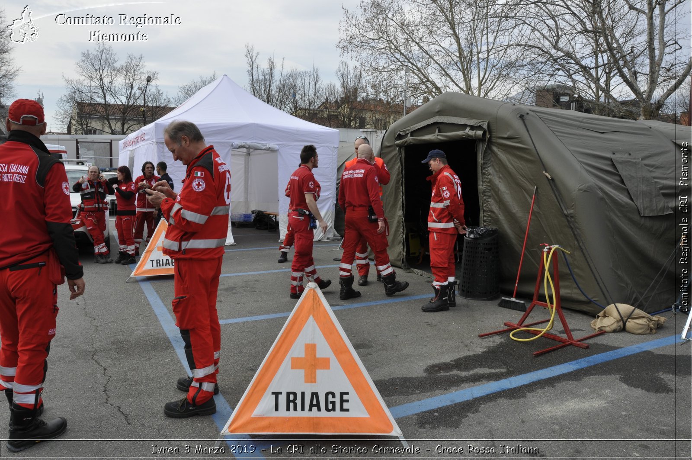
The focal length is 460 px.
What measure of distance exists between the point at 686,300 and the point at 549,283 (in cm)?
170

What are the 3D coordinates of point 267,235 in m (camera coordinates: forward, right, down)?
(13.55, -2.33, 0.15)

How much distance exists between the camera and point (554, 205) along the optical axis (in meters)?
5.92

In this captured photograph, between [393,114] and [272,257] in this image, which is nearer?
[272,257]

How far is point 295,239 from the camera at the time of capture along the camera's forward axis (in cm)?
655

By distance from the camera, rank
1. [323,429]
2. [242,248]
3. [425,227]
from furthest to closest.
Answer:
[242,248]
[425,227]
[323,429]

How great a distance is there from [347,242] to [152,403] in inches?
141

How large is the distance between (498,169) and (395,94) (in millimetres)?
18925

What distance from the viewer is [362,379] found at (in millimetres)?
2936

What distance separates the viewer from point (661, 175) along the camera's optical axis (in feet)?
21.7

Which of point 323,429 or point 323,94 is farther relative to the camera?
point 323,94

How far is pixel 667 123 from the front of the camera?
29.2ft

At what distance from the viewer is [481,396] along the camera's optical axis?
3607 millimetres

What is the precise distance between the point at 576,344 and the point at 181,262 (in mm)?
3852

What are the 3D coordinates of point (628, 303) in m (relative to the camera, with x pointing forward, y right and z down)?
(5.65, 3.48, 0.91)

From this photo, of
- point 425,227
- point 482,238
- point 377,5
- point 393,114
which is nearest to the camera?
point 482,238

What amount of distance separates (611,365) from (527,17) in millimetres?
16645

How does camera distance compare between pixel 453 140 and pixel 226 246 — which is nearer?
pixel 453 140

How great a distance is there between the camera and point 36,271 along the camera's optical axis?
297 cm

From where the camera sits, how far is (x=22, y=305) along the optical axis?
293 centimetres

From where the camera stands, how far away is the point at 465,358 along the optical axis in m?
4.39

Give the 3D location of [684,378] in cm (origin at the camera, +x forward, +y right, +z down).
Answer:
(393, 290, 127)

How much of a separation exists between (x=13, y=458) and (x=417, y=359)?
123 inches
